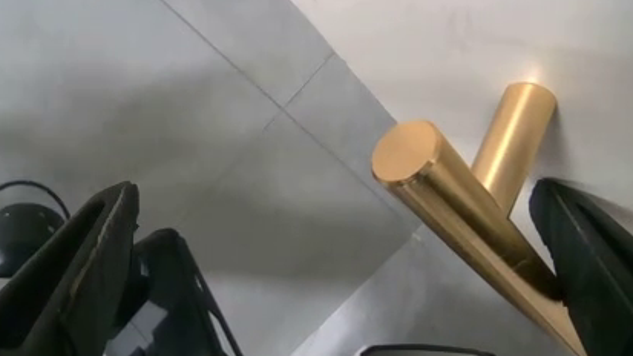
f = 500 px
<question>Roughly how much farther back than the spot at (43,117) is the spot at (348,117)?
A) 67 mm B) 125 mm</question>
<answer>B</answer>
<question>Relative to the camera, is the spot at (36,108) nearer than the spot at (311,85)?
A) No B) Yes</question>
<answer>B</answer>
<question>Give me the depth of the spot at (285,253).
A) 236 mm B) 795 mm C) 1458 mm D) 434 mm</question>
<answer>B</answer>
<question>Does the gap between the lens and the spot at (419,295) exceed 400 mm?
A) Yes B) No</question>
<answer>A</answer>
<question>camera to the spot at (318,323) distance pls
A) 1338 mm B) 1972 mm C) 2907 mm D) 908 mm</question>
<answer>D</answer>
